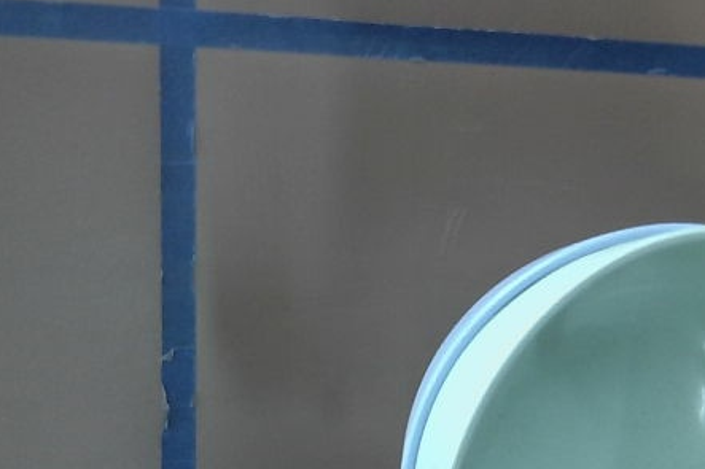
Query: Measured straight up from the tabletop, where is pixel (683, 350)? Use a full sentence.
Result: Measured up from the tabletop, pixel (683, 350) is at 17 millimeters.
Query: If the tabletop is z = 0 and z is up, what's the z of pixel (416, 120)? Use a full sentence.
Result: Pixel (416, 120) is 0 millimeters above the tabletop.
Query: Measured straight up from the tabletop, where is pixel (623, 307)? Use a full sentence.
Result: Relative to the tabletop, the height of pixel (623, 307) is 21 millimeters.
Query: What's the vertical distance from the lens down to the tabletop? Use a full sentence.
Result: The lens's height over the tabletop is 223 millimeters.
